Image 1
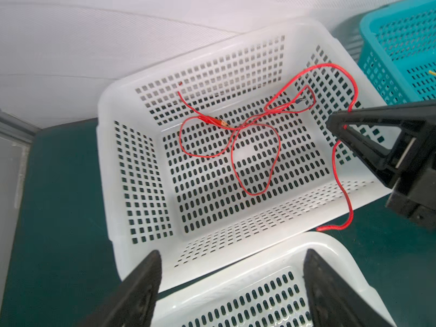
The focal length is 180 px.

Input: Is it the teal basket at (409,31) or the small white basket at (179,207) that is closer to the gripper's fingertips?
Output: small white basket
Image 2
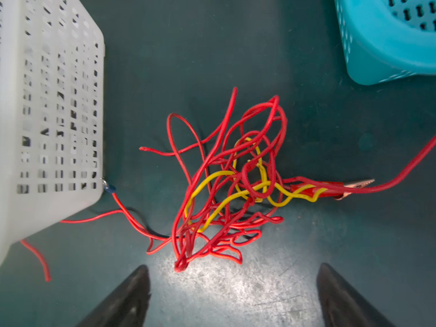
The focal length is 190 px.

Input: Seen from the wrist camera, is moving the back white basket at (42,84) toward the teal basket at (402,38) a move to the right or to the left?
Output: right
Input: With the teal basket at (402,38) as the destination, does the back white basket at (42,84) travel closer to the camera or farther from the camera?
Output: closer
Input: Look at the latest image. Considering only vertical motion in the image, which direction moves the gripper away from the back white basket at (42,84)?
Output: down
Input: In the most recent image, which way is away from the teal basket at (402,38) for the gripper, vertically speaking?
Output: down
